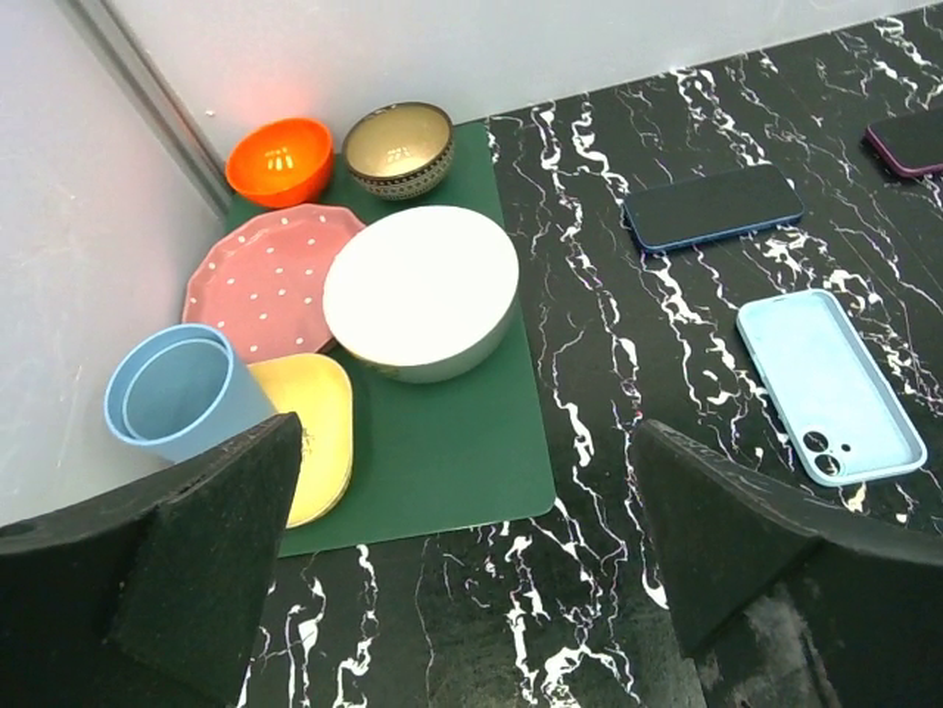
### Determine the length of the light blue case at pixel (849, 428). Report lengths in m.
0.152 metres.

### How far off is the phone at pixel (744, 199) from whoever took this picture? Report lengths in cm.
51.5 centimetres.

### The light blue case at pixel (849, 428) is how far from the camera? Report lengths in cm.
39.8 centimetres.

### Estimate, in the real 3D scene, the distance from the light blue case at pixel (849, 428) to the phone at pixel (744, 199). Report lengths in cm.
22.6 centimetres.

